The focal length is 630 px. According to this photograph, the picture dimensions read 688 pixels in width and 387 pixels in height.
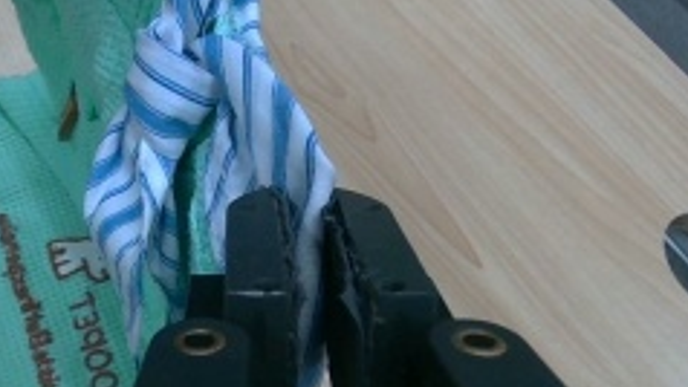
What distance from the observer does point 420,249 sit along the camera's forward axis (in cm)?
27.0

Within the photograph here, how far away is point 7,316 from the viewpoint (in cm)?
19.9

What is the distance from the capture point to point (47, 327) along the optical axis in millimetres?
201

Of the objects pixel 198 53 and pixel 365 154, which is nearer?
pixel 198 53

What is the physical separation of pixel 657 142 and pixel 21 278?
305 mm

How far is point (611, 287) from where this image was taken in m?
0.29

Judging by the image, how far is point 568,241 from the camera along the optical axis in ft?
0.97

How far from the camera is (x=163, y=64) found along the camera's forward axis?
96 millimetres

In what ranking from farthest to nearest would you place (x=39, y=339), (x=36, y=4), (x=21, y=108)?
1. (x=21, y=108)
2. (x=39, y=339)
3. (x=36, y=4)

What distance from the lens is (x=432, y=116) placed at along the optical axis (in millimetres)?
305

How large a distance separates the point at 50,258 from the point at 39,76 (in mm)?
82

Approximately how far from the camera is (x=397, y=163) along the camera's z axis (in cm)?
28.7

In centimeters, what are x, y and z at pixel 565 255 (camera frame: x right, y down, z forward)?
(9.5, 2.7, 29.2)

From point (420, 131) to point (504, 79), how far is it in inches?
2.41

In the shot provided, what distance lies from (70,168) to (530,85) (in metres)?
0.23

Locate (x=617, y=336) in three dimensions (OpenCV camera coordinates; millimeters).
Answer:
(113, 60, 281)

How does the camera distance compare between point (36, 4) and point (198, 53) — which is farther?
point (36, 4)

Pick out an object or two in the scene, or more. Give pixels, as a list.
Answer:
- tie (203, 116)
